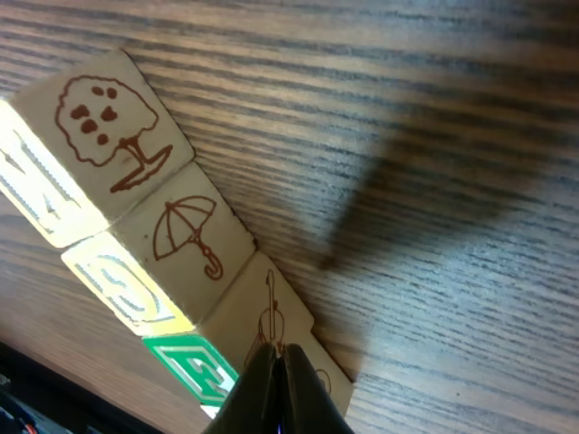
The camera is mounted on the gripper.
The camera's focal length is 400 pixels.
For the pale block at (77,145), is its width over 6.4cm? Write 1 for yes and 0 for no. 0
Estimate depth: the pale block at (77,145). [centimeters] 7.7cm
